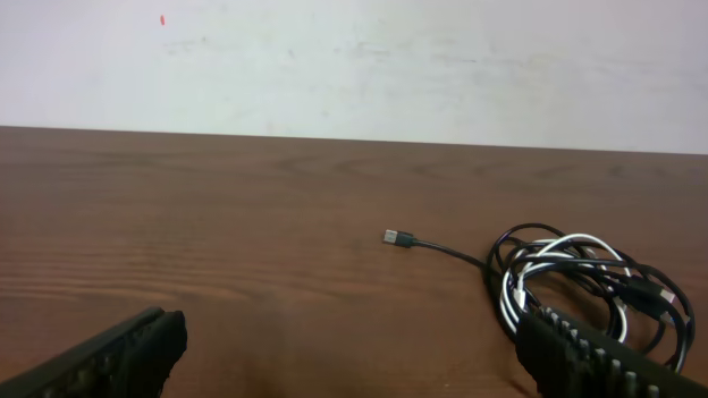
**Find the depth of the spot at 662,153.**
27.1 in

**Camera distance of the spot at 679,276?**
15.2 in

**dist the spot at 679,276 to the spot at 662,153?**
16.6 in

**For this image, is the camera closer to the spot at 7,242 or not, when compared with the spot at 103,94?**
yes

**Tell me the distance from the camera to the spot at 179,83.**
21.2 in

